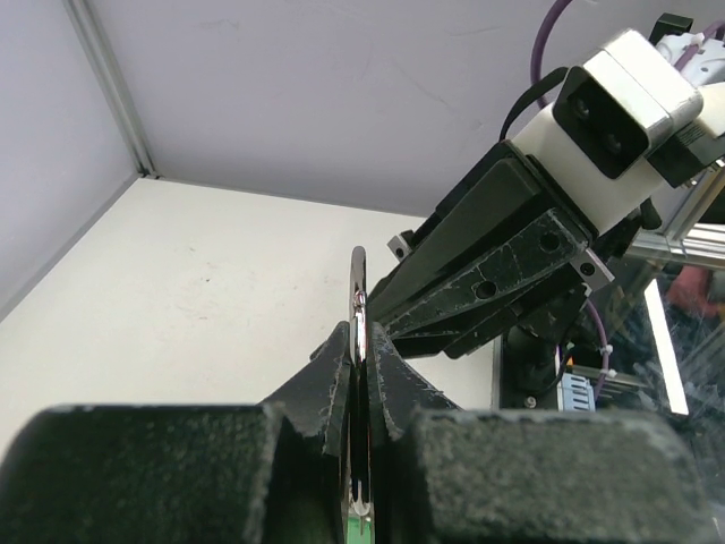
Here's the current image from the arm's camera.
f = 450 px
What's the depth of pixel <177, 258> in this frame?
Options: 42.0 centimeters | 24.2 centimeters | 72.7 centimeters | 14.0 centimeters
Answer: 72.7 centimeters
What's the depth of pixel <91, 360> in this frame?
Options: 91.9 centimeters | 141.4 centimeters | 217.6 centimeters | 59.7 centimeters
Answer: 59.7 centimeters
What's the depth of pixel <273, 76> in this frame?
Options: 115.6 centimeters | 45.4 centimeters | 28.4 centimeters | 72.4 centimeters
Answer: 72.4 centimeters
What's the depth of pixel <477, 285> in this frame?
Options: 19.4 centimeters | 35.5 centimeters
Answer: 19.4 centimeters
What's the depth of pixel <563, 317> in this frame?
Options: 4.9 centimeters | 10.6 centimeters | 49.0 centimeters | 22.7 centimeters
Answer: 49.0 centimeters
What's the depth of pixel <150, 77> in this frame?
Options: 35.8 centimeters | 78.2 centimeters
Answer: 78.2 centimeters
